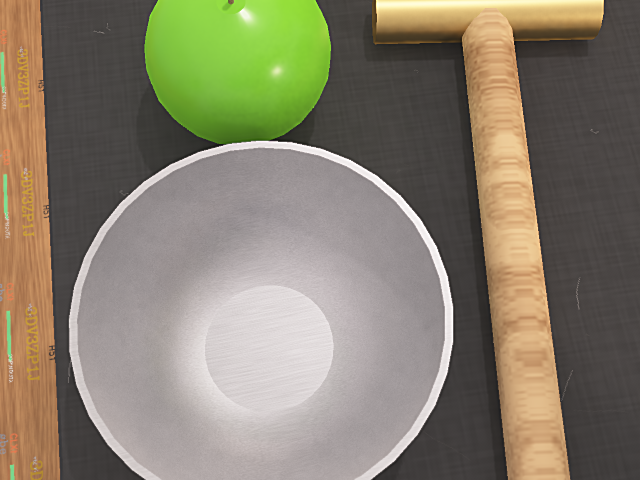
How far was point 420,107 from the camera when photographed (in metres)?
0.414

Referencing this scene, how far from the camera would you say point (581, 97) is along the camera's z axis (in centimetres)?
41.7

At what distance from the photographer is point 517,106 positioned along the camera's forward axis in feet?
1.276

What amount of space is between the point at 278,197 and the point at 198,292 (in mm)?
56

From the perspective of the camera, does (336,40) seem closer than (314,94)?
No

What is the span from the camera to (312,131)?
409 millimetres

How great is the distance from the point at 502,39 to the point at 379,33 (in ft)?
0.193

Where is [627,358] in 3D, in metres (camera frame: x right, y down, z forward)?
(0.137, 0.053, 0.373)

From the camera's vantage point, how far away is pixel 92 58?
42.2 centimetres

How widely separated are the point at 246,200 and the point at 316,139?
62mm

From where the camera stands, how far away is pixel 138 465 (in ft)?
0.970

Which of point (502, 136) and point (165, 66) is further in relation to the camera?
point (502, 136)

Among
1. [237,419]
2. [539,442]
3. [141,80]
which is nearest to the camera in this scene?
[539,442]

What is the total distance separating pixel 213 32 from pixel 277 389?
15.3 cm

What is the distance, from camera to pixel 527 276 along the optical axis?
35.9cm

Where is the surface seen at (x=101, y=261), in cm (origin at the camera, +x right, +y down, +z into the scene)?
(-8.6, 0.8, 32.9)

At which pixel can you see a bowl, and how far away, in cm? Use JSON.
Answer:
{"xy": [261, 319], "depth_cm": 37.3}

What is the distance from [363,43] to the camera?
426 mm
